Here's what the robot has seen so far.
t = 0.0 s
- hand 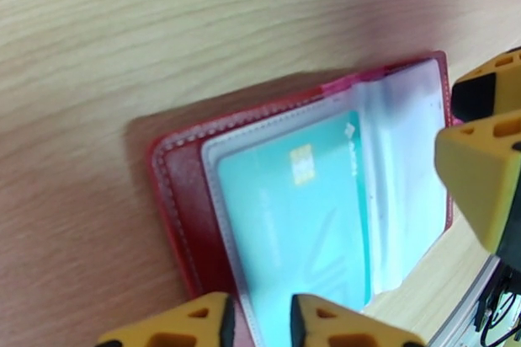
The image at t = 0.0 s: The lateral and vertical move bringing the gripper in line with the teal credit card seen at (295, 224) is 1.0 cm to the right and 1.0 cm up.
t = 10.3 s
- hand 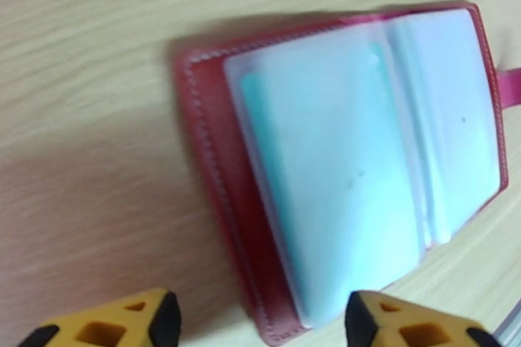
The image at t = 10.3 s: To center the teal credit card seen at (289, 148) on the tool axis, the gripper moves 0.7 cm to the right and 3.2 cm up.
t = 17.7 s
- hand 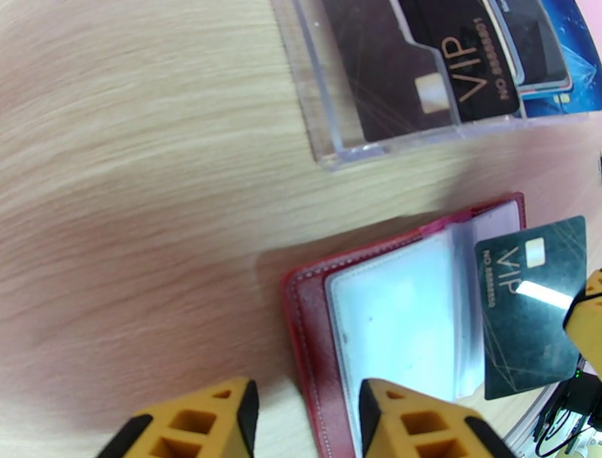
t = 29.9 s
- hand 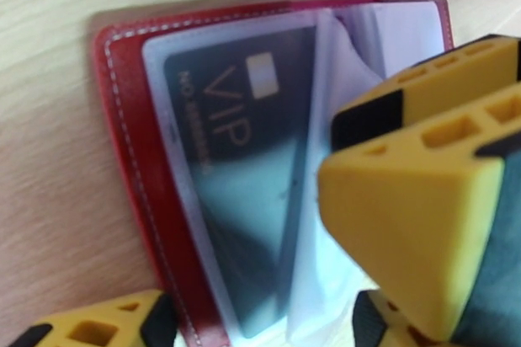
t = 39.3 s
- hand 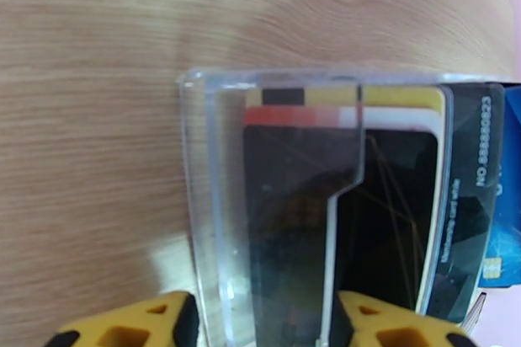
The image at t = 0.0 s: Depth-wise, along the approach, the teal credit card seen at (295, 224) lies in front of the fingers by 2.3 cm.
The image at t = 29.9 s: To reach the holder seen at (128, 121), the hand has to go left.
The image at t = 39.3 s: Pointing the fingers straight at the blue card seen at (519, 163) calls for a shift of 9.9 cm to the right and 2.5 cm up.
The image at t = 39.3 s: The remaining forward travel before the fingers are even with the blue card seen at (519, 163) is 3.0 cm.
